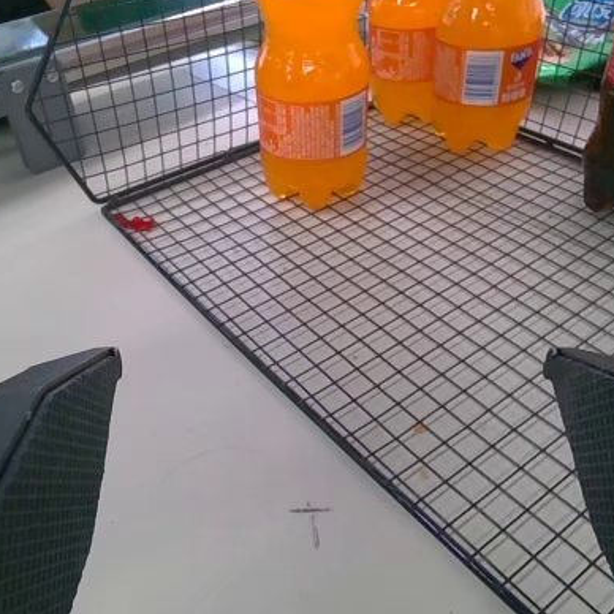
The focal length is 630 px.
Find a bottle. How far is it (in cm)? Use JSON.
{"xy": [312, 70], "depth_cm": 31.0}
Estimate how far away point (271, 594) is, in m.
0.197
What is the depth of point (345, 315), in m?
0.295
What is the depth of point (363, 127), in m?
0.345
